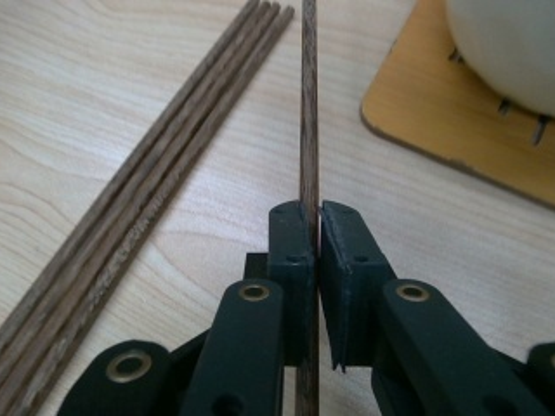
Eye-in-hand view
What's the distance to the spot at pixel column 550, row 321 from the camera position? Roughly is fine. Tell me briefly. The spot at pixel column 550, row 321 is at a depth of 12 cm.
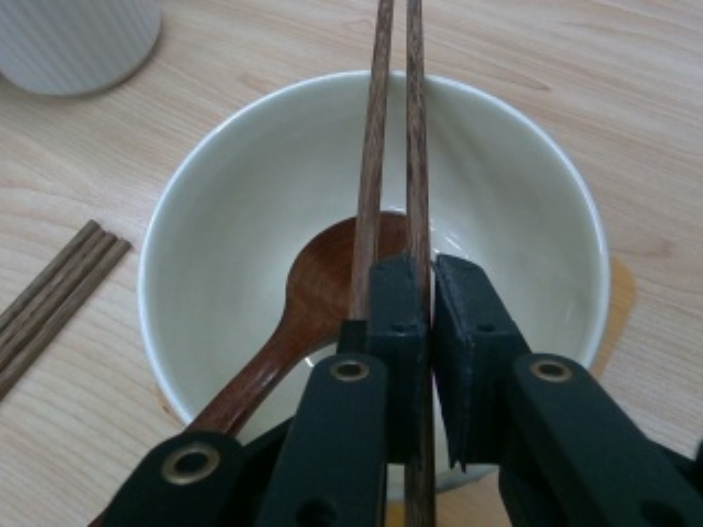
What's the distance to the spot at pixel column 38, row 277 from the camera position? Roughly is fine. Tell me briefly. The spot at pixel column 38, row 277 is at a depth of 21 cm.
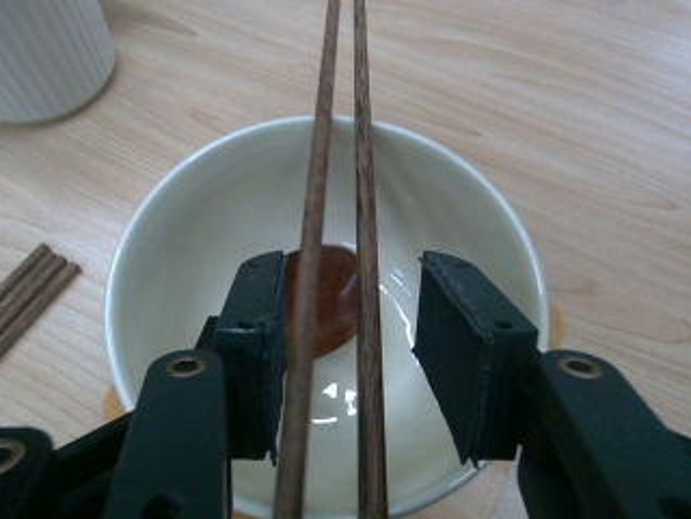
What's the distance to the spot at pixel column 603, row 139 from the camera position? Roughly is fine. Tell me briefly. The spot at pixel column 603, row 139 is at a depth of 25 cm.
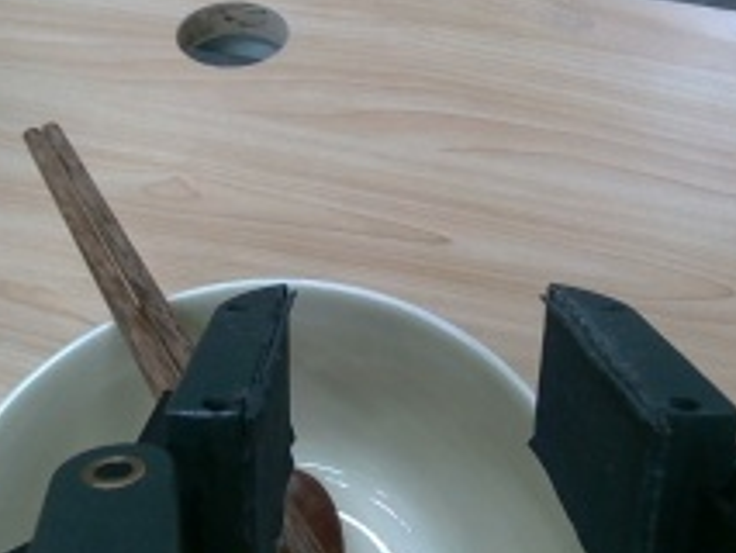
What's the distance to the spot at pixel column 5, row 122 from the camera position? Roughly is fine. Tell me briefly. The spot at pixel column 5, row 122 is at a depth of 29 cm.
